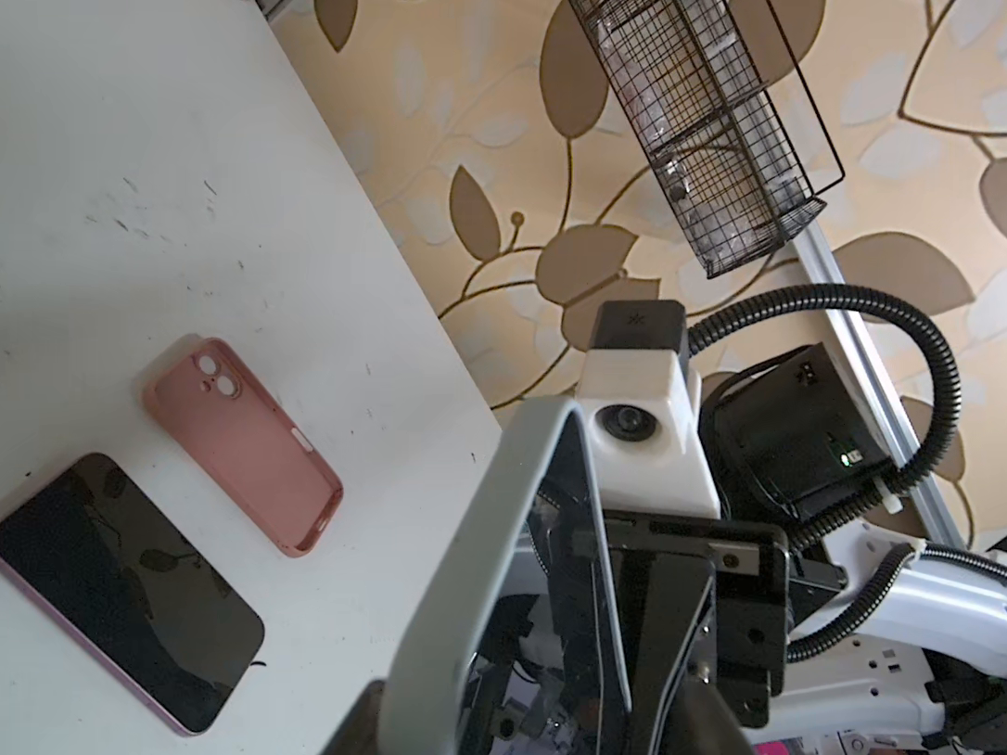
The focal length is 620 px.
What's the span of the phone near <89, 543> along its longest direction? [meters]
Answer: 0.146 m
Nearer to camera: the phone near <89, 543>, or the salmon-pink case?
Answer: the phone
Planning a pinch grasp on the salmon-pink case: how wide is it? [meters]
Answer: 0.072 m
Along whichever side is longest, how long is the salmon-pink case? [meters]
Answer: 0.150 m
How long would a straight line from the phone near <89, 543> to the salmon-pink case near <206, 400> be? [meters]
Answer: 0.118 m
